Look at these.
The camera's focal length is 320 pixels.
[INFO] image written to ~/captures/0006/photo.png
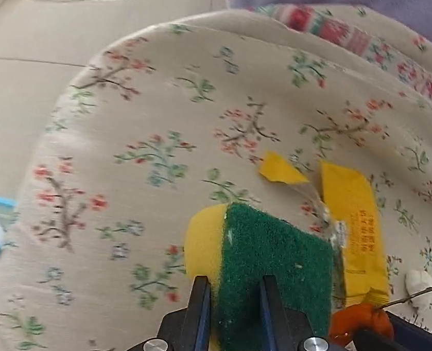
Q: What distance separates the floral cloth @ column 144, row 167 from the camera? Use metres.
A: 0.19
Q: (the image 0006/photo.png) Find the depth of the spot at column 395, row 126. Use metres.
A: 0.20
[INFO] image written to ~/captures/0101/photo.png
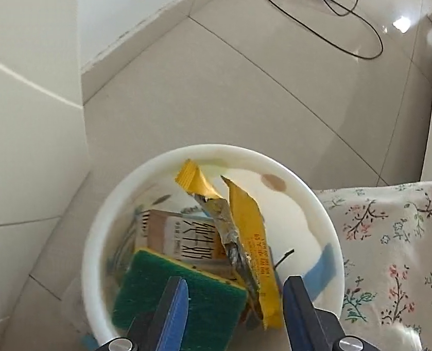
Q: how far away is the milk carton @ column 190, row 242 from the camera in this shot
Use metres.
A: 0.22
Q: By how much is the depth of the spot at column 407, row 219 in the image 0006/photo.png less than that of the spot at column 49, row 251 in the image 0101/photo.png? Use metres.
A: 0.13
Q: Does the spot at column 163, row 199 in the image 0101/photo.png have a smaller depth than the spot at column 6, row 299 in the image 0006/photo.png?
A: no
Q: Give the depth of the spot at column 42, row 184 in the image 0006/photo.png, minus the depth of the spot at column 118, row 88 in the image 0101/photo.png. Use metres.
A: -0.33
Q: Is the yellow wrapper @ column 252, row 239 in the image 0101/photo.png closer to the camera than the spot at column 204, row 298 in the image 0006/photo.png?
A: no
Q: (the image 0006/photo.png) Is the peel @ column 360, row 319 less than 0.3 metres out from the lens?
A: yes
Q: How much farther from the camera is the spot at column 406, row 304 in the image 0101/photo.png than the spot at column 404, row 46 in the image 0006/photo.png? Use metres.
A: 0.03
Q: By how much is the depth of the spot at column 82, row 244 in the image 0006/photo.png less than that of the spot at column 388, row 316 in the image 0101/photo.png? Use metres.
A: 0.03
